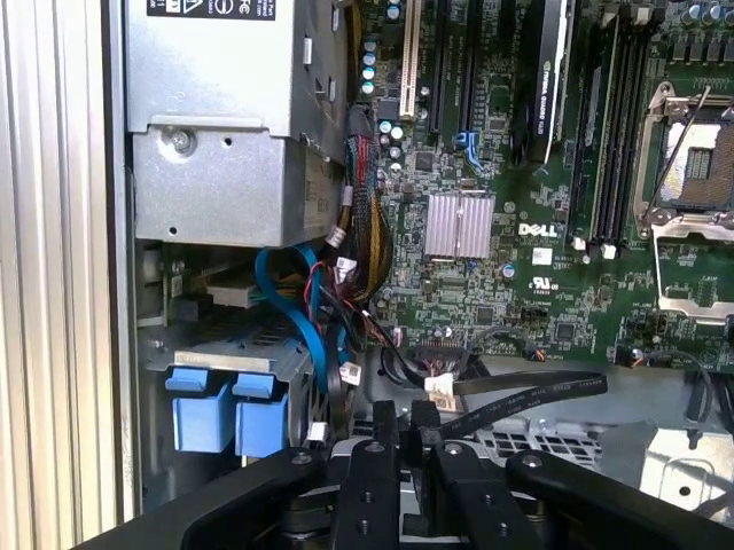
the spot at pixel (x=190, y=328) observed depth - 24.1 cm
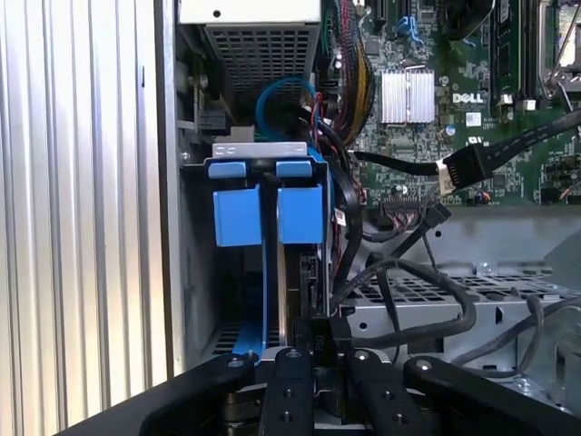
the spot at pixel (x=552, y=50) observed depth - 30.0 cm
